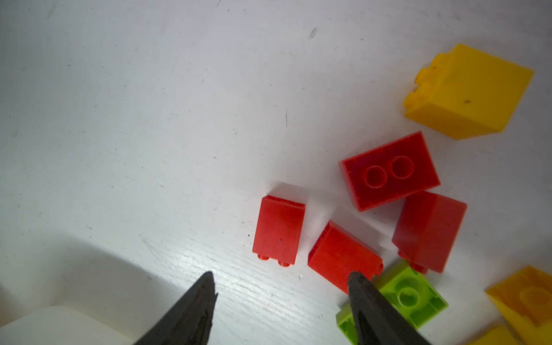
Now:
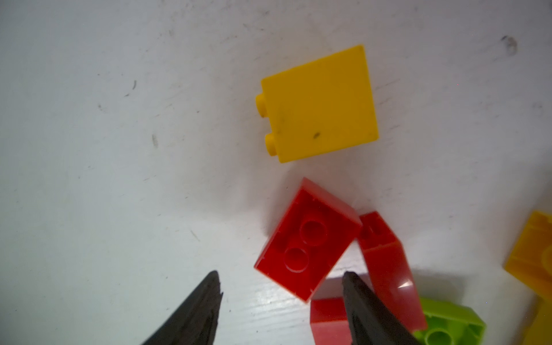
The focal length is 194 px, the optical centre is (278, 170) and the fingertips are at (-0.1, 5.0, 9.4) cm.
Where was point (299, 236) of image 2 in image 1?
[389, 163]
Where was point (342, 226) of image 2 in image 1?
[426, 175]
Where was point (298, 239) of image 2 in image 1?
[386, 165]
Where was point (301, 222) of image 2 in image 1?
[398, 155]
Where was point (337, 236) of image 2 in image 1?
[416, 180]
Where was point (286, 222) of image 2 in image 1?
[384, 149]
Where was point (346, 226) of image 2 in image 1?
[428, 177]
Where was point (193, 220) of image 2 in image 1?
[293, 107]
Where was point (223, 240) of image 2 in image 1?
[305, 138]
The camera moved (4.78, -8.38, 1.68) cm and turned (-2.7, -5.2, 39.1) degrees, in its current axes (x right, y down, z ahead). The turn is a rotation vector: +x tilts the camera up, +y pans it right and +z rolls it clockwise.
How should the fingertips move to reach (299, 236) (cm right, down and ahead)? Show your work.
Same point in image 1: (389, 163)
Lens distortion: small
With the camera's turn undone = (389, 163) rotated by (2.7, 5.2, -39.1) degrees = (379, 75)
Shift in y = 75 − 236 = -161 px
Pixels from centre = 75 − 170 = -95 px
Depth = (focal length × move down − pixels from centre × move ahead) / shift = (194 × (-8.38) − (-95) × 1.68) / (-161) = (-1625.72 − (-159.6)) / (-161) = -1466.12 / (-161) = 9.1 cm
Right of the camera ≈ 1.0 cm
Down from the camera ≈ 2.9 cm
From the fingertips = (right, down, depth) − fingertips = (1.0, 2.9, 9.1) − (-0.1, 5.0, 9.4) = (1.1, -2.1, -0.3) cm
Would the fingertips close on that exact spot? no
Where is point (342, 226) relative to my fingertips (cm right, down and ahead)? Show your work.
Same point in image 1: (426, 175)
Lens distortion: small
With the camera's turn undone = (426, 175) rotated by (2.7, 5.2, -39.1) degrees = (420, 58)
Shift in y = 58 − 226 = -168 px
Pixels from centre = 58 − 170 = -112 px
Depth = (focal length × move down − pixels from centre × move ahead) / shift = (194 × (-8.38) − (-112) × 1.68) / (-168) = (-1625.72 − (-188.16)) / (-168) = -1437.56 / (-168) = 8.6 cm
Right of the camera ≈ 2.8 cm
Down from the camera ≈ 2.3 cm
From the fingertips = (right, down, depth) − fingertips = (2.8, 2.3, 8.6) − (-0.1, 5.0, 9.4) = (2.9, -2.7, -0.8) cm
Would the fingertips close on that exact spot? no
